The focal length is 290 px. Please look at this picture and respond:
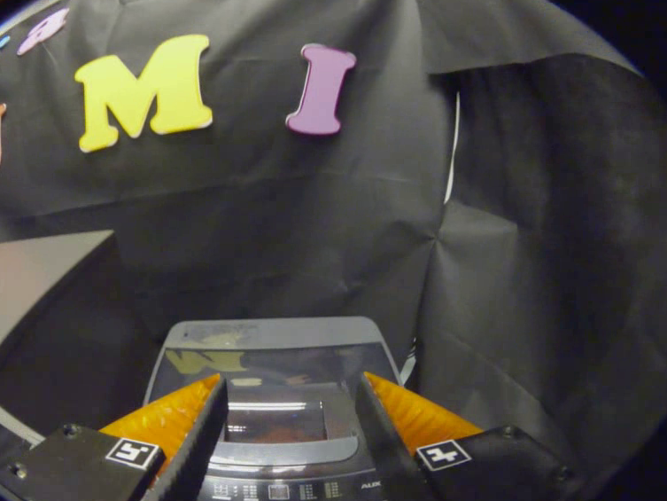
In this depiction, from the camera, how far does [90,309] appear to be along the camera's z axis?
260mm

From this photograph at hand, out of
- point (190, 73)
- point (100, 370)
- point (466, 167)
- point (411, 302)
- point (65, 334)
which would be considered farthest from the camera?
point (411, 302)

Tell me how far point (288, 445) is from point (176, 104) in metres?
0.769

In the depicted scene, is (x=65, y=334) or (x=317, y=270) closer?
(x=65, y=334)

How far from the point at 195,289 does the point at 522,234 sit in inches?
34.44

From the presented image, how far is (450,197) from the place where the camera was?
69.3cm

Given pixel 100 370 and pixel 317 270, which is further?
pixel 317 270

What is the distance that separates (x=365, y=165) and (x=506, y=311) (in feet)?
1.757

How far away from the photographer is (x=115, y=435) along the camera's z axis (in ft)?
0.189

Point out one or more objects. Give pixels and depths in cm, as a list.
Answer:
- black cloth wall (273,238): 77.9 cm

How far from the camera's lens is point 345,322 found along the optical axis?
0.434 meters

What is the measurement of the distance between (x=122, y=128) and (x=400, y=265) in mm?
835

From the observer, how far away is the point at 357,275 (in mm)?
830

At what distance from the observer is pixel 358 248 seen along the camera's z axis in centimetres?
79.4

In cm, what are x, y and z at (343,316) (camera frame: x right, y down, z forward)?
(3.4, 24.2, 90.3)

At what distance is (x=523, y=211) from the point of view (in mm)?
498

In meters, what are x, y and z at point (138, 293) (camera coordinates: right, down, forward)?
(-0.585, 0.141, 0.708)

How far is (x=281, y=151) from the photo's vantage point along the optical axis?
663 millimetres
